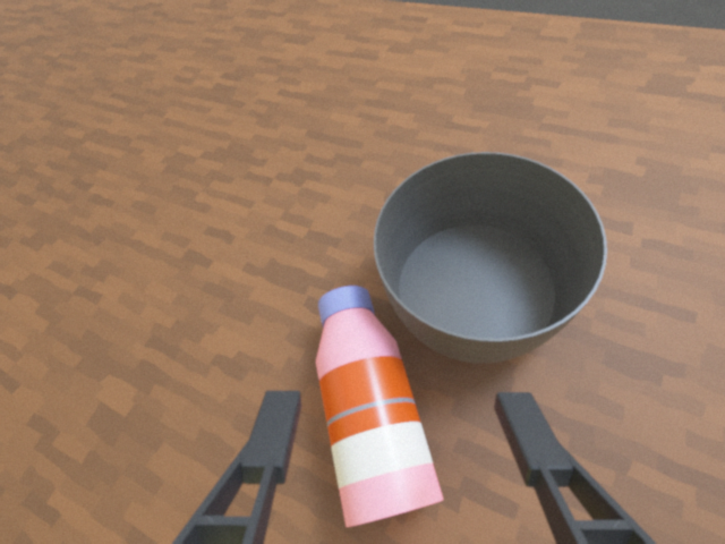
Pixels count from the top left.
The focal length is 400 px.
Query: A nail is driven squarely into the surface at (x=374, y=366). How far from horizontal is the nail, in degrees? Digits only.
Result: 67
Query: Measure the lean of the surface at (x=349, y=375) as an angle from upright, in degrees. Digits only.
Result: 81
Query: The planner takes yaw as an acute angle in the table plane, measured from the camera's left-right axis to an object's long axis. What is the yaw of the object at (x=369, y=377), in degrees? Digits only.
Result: 76
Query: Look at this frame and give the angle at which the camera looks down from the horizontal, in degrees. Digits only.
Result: 60
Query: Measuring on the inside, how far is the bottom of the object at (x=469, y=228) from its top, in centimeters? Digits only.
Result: 5.8
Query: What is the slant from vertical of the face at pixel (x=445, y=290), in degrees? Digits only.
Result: 90
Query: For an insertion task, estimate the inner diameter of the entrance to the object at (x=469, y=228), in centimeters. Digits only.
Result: 10.4
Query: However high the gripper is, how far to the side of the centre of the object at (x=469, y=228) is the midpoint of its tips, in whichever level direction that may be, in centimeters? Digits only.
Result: 9.2
